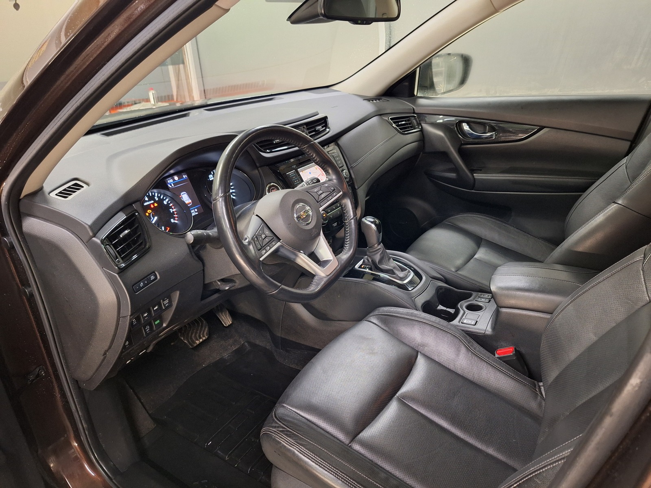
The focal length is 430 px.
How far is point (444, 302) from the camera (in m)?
1.173
